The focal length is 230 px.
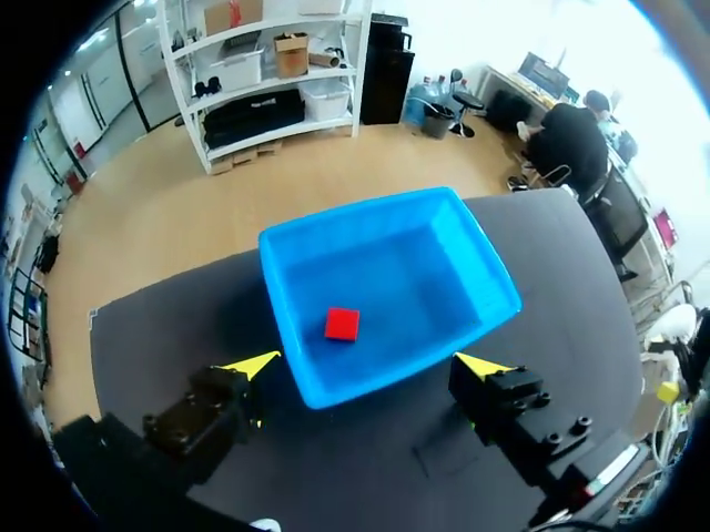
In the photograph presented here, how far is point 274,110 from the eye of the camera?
1.18 metres

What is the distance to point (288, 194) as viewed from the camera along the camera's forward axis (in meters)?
1.24

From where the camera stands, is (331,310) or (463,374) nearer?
(463,374)

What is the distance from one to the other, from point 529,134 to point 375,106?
1.27 m

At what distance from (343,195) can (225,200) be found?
2.384 ft

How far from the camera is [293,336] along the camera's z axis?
6.73 inches

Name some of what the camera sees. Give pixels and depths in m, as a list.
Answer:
- blue box [488,269]: 0.234 m
- red cube [342,324]: 0.215 m

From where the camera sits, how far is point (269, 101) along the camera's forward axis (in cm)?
118.5

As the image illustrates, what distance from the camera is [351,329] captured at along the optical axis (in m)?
0.21

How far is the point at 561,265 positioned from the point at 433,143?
163.8cm

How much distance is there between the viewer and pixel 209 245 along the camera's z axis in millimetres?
1057

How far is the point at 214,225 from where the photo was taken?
1108mm

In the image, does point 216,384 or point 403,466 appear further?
point 403,466

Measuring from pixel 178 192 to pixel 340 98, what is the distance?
1305 mm

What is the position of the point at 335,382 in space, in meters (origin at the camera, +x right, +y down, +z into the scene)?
(-0.031, 0.115, 0.219)

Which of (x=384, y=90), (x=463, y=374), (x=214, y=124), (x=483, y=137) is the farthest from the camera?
(x=483, y=137)

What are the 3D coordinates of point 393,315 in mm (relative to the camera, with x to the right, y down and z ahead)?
(31, 49, 257)

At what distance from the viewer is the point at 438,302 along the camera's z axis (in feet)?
0.88
